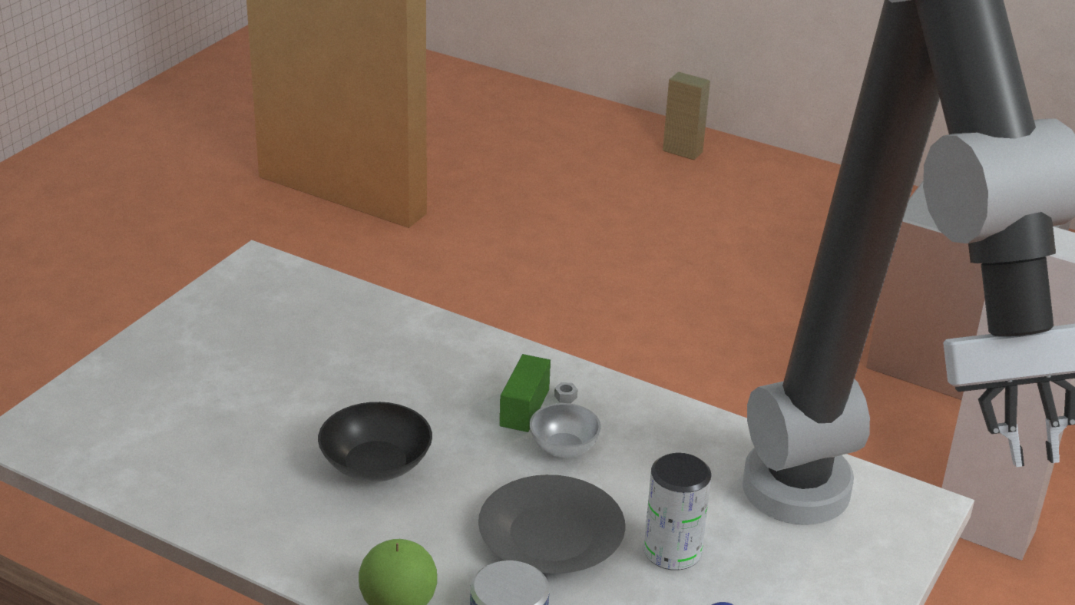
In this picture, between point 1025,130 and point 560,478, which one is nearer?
point 1025,130

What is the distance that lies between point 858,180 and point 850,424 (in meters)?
0.347

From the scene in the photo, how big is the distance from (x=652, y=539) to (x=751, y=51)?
2.765 meters

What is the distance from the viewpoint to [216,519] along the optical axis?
184.2cm

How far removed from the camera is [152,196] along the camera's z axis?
410.9cm

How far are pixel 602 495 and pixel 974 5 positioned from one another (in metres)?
0.738

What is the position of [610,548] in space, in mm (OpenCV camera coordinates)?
(81, 276, 1799)

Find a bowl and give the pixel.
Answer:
(375, 441)

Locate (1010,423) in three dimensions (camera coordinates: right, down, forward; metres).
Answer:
(0.427, 0.109, 1.451)

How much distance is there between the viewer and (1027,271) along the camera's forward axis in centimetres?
142.0

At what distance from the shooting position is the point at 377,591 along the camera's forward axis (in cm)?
168.1

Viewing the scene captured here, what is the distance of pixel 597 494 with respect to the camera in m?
1.876

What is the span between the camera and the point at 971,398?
2.960 meters

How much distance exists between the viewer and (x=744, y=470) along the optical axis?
6.265 feet

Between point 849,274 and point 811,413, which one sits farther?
point 811,413

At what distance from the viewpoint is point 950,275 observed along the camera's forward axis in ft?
11.042

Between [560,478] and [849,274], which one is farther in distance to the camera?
[560,478]

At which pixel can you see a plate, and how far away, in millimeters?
(552, 523), 1851 millimeters

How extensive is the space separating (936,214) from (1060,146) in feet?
0.401
